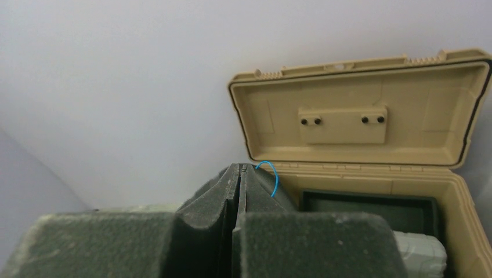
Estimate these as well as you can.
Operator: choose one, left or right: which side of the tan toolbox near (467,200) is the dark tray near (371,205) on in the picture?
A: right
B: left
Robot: B
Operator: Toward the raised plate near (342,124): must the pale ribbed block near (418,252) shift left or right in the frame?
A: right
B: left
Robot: B
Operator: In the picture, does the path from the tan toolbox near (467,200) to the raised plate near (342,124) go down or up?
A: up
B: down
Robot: A
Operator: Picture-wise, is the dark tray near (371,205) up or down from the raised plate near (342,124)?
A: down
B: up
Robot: A
